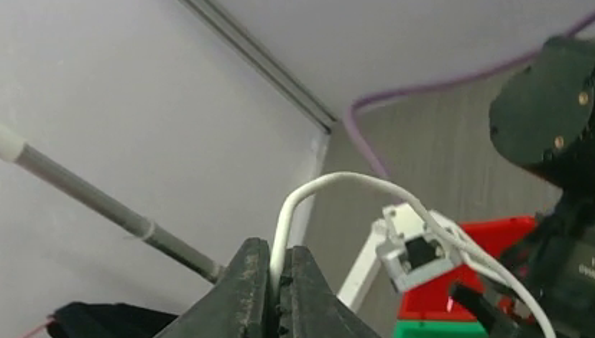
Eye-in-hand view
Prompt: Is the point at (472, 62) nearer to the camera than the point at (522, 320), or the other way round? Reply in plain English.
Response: Going with the point at (522, 320).

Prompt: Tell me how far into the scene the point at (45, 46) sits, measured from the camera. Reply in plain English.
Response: The point at (45, 46) sits about 0.802 meters away.

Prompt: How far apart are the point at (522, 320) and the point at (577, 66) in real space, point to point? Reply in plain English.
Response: Around 0.127 meters.

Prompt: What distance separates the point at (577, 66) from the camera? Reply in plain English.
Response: Somewhere near 0.291 meters.

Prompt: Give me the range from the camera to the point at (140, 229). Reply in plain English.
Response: 0.609 meters, roughly.

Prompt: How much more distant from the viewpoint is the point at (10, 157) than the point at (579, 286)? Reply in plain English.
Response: The gap is 0.195 meters.

